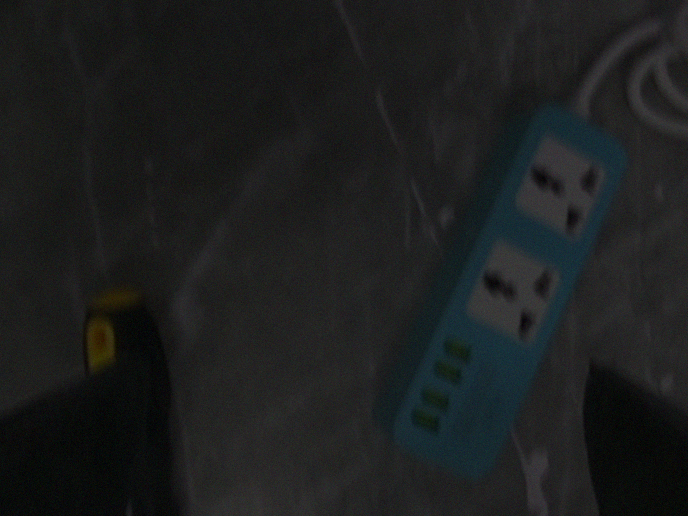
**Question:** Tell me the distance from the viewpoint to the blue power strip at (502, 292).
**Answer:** 0.307 metres

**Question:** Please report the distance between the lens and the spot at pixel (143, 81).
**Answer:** 0.308 metres

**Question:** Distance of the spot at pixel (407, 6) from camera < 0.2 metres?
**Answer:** No

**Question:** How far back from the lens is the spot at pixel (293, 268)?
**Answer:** 0.321 metres

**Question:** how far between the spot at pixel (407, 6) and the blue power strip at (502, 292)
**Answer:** 0.132 metres

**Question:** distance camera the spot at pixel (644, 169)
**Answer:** 0.354 metres

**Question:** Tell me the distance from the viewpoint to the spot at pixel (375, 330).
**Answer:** 0.328 metres

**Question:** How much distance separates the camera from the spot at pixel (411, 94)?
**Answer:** 0.331 metres

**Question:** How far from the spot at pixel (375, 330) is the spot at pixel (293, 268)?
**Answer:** 0.045 metres

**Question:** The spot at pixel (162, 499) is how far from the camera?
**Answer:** 0.293 metres

